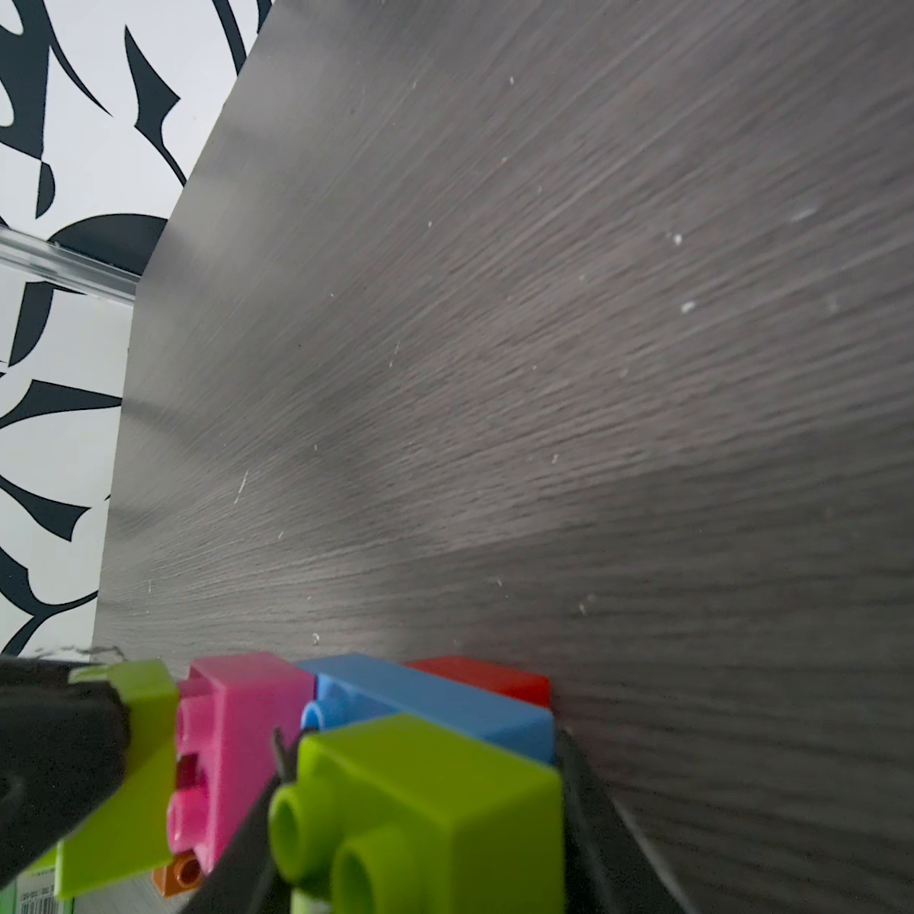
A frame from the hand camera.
sideways move needed to align with the pink brick at x=243, y=696?
A: 4.0 cm left B: 4.0 cm right
A
Please report the distance between the fingertips and the lime green brick at x=116, y=845.
A: 13.3 cm B: 9.0 cm C: 19.8 cm D: 6.1 cm
D
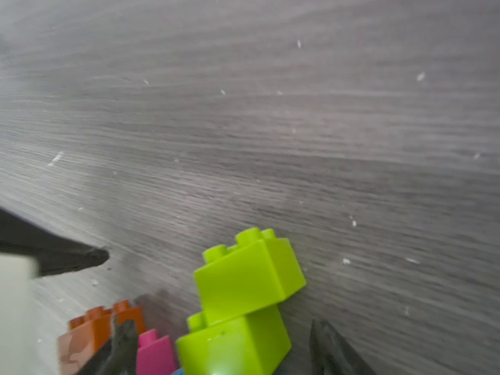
sideways move needed to align with the pink brick?
A: 3.7 cm right B: 3.7 cm left
B
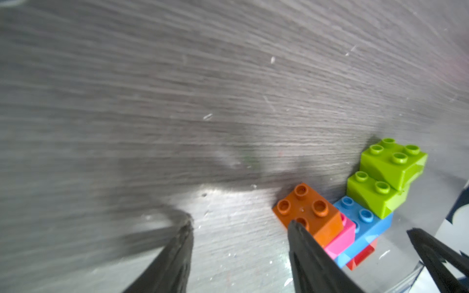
sideways move needed to align with the orange brick at x=305, y=206?
A: 4.5 cm right B: 4.5 cm left
A
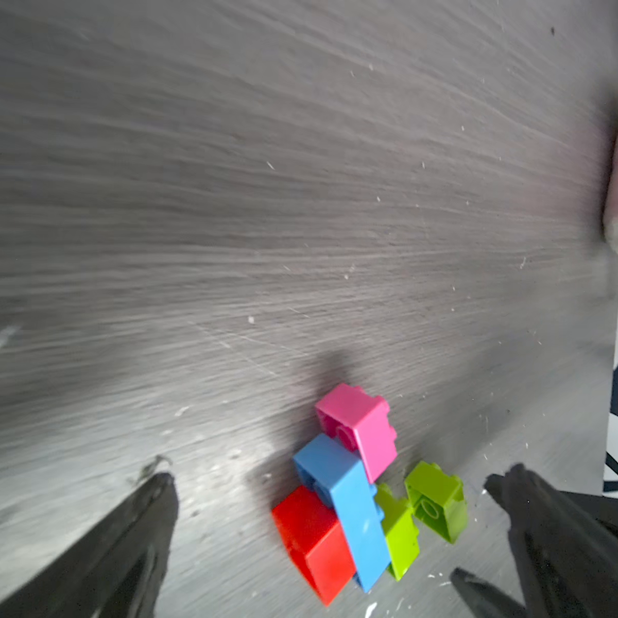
sideways move needed to align with the pink brick at x=353, y=419?
0.9 cm right
